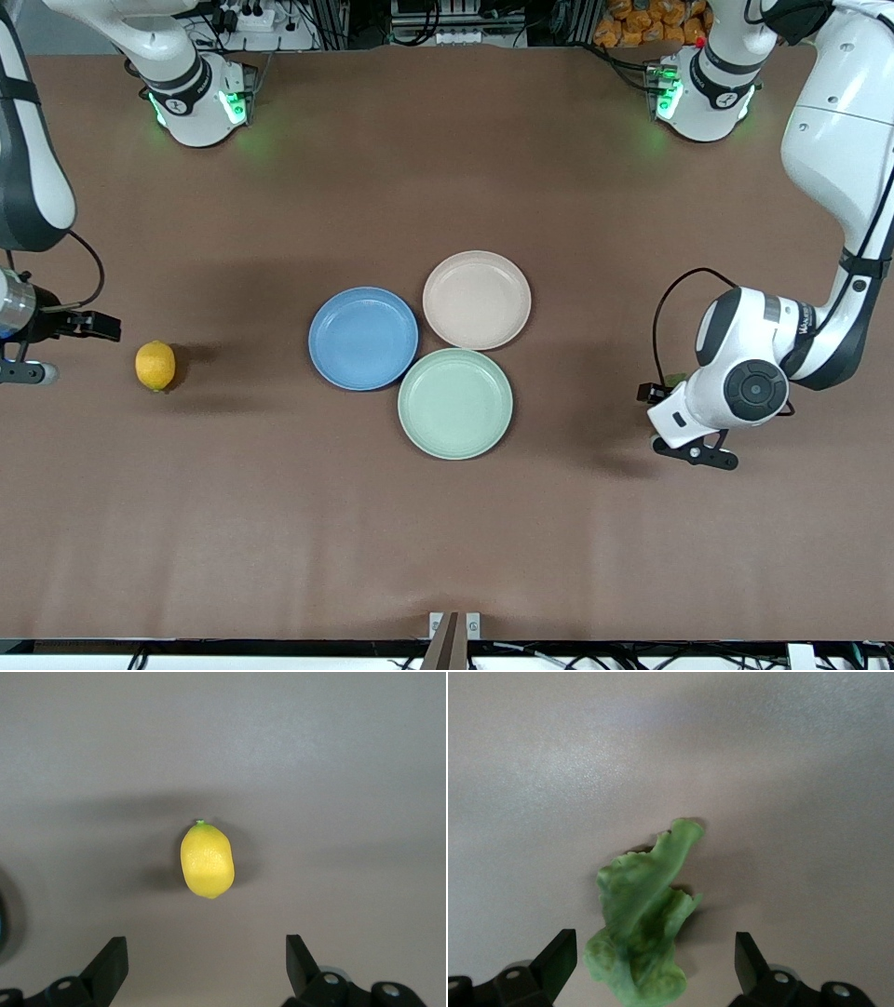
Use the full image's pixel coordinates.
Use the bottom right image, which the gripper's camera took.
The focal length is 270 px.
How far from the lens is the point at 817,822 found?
0.499 ft

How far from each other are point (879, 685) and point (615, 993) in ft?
0.70

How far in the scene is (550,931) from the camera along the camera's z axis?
0.616 ft

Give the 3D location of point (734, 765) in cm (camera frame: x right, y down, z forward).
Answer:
(3.3, -4.1, 14.5)

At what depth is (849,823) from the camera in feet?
0.50

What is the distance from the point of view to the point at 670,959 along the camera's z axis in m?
0.17

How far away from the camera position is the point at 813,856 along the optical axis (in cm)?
15.9

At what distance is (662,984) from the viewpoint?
0.543ft

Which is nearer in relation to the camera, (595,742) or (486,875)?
(595,742)

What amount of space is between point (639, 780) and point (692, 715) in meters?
0.04

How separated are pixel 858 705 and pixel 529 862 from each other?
0.20 meters

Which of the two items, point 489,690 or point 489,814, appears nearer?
point 489,690

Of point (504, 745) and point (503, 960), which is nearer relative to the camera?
point (504, 745)

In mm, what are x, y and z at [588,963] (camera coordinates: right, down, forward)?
(-52, 74, 165)

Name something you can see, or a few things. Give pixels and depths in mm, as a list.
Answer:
- lettuce [644, 923]: 152 mm

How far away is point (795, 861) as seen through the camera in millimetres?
161

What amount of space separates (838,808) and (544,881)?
18.2 centimetres

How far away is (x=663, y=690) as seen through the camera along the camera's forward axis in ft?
0.44
